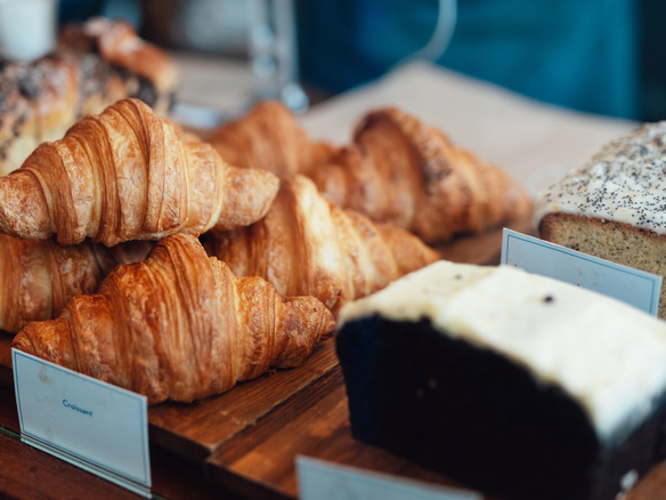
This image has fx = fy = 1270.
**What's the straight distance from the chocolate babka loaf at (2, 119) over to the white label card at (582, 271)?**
Roughly 34.6 cm.

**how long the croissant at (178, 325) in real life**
It measures roughly 15.2 cm.

